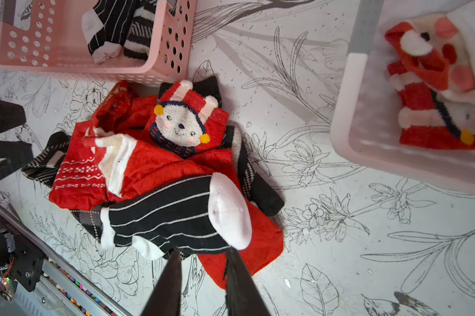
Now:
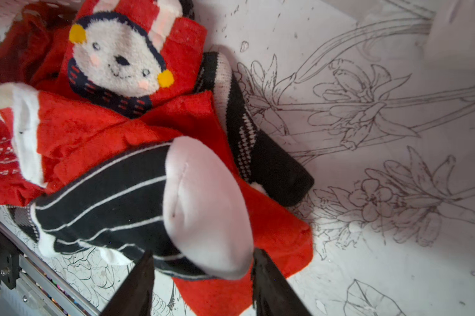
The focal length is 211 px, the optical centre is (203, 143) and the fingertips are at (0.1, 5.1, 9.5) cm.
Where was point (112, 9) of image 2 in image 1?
[181, 100]
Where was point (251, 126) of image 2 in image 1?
[251, 170]
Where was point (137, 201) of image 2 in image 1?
[190, 205]
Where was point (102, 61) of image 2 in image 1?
[171, 126]
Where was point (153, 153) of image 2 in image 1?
[202, 179]
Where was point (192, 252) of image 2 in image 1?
[222, 232]
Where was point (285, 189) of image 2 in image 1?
[268, 206]
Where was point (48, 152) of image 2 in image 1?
[131, 174]
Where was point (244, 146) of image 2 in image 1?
[247, 180]
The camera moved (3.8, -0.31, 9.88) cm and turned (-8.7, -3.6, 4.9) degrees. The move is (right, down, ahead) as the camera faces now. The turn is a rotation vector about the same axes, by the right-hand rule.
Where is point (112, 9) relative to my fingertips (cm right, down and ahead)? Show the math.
Match in image 1: (181, 100)
Lens distortion: small
With the camera's turn undone = (181, 100) rotated by (8.7, 3.6, -4.9) degrees = (189, 67)
Parallax in x = 189 - 112 = 77 px
Pixels from centre = 189 - 203 = -14 px
Depth = (focal length * move right - pixels from centre * move ahead) / parallax = (211 * 3.8 - (-14) * 9.88) / 77 = (801.8 - (-138.32)) / 77 = 940.12 / 77 = 12.2 cm
Right of the camera ≈ -5.2 cm
Down from the camera ≈ -7.2 cm
From the fingertips = (right, down, depth) - fingertips = (-5.2, -7.2, 12.2) - (0.1, 5.1, 9.5) = (-5.3, -12.3, 2.7) cm
Between the fingers? no
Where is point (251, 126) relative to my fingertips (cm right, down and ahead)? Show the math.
Match in image 1: (251, 170)
Lens distortion: small
With the camera's turn undone = (251, 170) rotated by (8.7, 3.6, -4.9) degrees = (266, 133)
Parallax in x = 266 - 251 = 15 px
Pixels from centre = 266 - 203 = 63 px
Depth = (focal length * move right - pixels from centre * move ahead) / parallax = (211 * 3.8 - 63 * 9.88) / 15 = (801.8 - 622.44) / 15 = 179.36 / 15 = 12.0 cm
Right of the camera = (x - centre x) * depth / focal length = (251 - 203) * 12.0 / 211 = 2.7 cm
Down from the camera = (y - centre y) * depth / focal length = (126 - 143) * 12.0 / 211 = -1.0 cm
From the fingertips = (right, down, depth) - fingertips = (2.7, -1.0, 12.0) - (0.1, 5.1, 9.5) = (2.6, -6.1, 2.5) cm
Between the fingers? no
